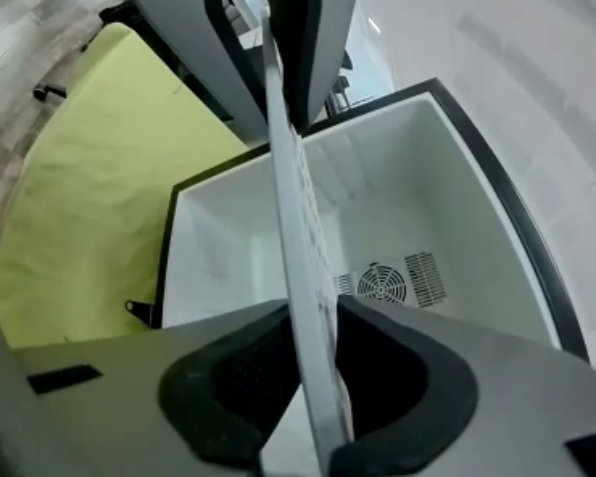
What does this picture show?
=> A gripper is holding a thin, light-coloured flat object over an open white bin-like container with vents inside, next to a yellow-green surface.
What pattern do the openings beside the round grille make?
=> Rows of narrow parallel slots
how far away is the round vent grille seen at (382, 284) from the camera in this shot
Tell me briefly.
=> Somewhere near 40.4 cm.
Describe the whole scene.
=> A gripper with black pads holds a thin, pale, flat object upright in front of the camera. Beyond it is an open white container with a dark rim and a round vent grille inside. A yellow-green covered surface is on the left, and a pale, shiny surface is on the right.
